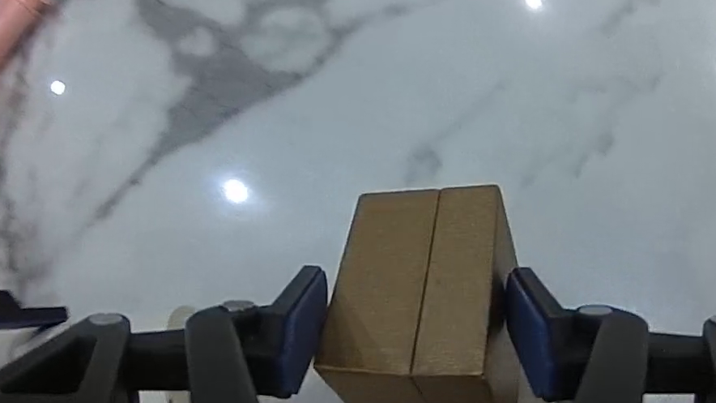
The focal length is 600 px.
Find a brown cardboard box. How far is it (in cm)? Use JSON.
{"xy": [417, 349], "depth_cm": 11.1}
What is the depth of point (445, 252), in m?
0.126
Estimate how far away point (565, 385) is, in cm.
9.3
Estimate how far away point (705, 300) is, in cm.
21.5
